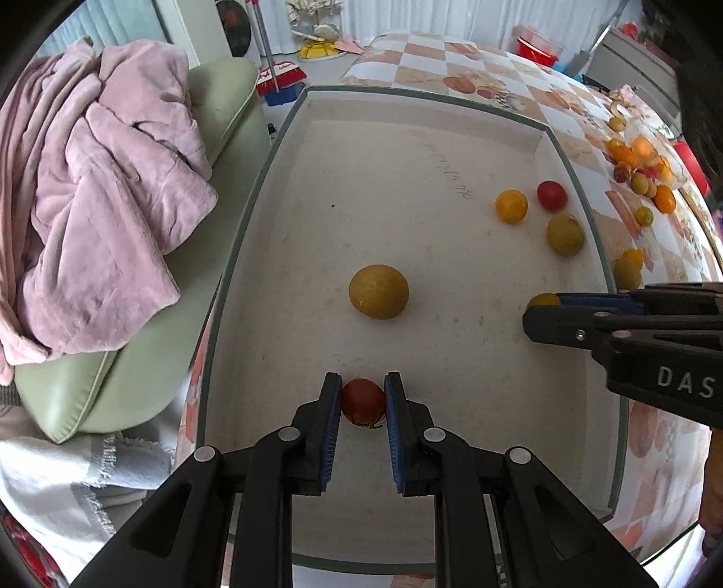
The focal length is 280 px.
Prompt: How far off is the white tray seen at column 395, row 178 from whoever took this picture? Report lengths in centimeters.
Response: 17.1 centimeters

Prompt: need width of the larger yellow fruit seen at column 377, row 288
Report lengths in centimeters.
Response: 2.7 centimeters

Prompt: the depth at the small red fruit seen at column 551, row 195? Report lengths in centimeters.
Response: 15.6 centimeters

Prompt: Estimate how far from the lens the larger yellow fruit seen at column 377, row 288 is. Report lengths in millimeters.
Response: 121 millimeters

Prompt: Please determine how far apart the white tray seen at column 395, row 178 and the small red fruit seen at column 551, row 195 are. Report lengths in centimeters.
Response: 11.5 centimeters

